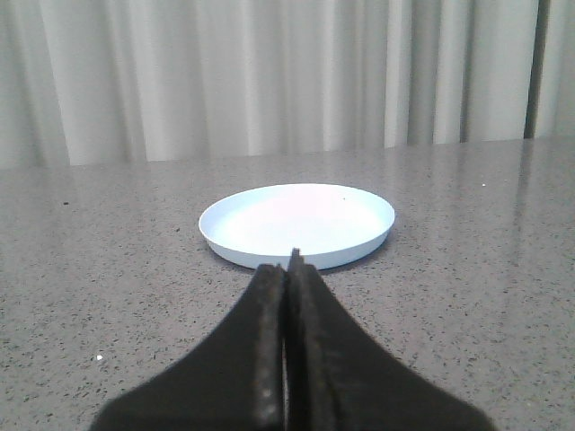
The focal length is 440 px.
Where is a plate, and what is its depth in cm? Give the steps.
Pixel: (336, 224)
Edges: (199, 226), (390, 226)
Size in the image = 390 - 199 = 191 px
Actual size: about 17.4 cm
Distance from the camera = focal length * actual size / size in the image = 440 * 17.4 / 191 = 40.1 cm
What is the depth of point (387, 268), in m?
0.35
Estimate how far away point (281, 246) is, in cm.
39.6
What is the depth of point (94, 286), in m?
0.35
